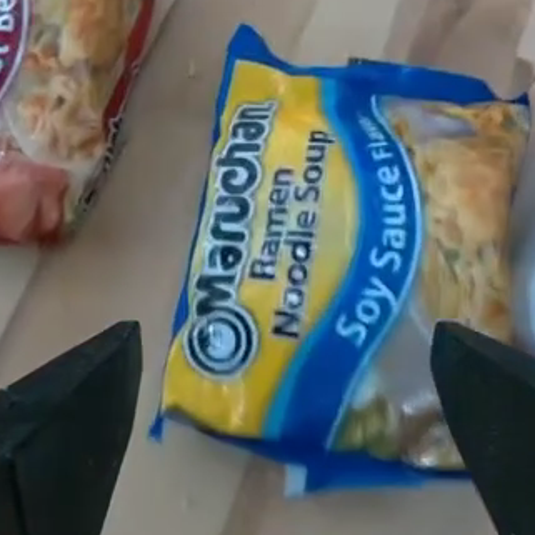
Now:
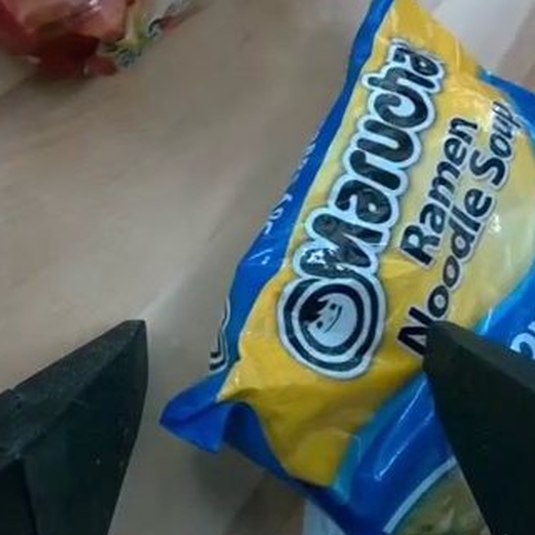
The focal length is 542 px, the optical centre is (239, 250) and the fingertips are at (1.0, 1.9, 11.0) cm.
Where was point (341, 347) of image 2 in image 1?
[231, 354]
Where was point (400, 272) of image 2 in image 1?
[254, 292]
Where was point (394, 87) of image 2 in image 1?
[232, 162]
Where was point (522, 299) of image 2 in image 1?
[355, 275]
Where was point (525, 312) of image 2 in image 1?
[360, 284]
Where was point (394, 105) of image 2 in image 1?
[233, 178]
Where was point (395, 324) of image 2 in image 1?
[265, 326]
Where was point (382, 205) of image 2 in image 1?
[236, 254]
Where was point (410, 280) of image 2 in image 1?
[263, 295]
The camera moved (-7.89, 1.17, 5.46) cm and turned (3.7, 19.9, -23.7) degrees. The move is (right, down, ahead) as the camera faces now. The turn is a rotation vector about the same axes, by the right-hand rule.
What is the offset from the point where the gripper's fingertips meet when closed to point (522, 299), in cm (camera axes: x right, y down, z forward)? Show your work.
Same point in image 1: (355, 275)
Lens distortion: small
With the camera's turn undone = (355, 275) rotated by (-3.7, -19.9, 23.7) degrees = (143, 315)
Parallax in x = 143 - 522 = -379 px
Pixels from centre = 143 - 239 = -96 px
Depth = (focal length · move right - pixels from centre · move ahead) / parallax = (542 · (-7.89) - (-96) · 5.46) / (-379) = (-4276.38 - (-524.16)) / (-379) = -3752.22 / (-379) = 9.9 cm
Right of the camera = (x - centre x) · depth / focal length = (522 - 239) · 9.9 / 542 = 5.2 cm
Down from the camera = (y - centre y) · depth / focal length = (299 - 250) · 9.9 / 542 = 0.9 cm
From the fingertips = (right, down, depth) - fingertips = (5.2, 0.9, 9.9) - (1.0, 1.9, 11.0) = (4.2, -1.0, -1.1) cm
Between the fingers? maybe
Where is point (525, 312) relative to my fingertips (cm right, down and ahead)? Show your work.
Same point in image 1: (360, 284)
Lens distortion: small
With the camera's turn undone = (360, 284) rotated by (-3.7, -19.9, 23.7) degrees = (144, 325)
Parallax in x = 144 - 525 = -381 px
Pixels from centre = 144 - 239 = -95 px
Depth = (focal length · move right - pixels from centre · move ahead) / parallax = (542 · (-7.89) - (-95) · 5.46) / (-381) = (-4276.38 - (-518.7)) / (-381) = -3757.68 / (-381) = 9.9 cm
Right of the camera = (x - centre x) · depth / focal length = (525 - 239) · 9.9 / 542 = 5.2 cm
Down from the camera = (y - centre y) · depth / focal length = (312 - 250) · 9.9 / 542 = 1.1 cm
From the fingertips = (right, down, depth) - fingertips = (5.2, 1.1, 9.9) - (1.0, 1.9, 11.0) = (4.2, -0.8, -1.1) cm
Between the fingers? maybe
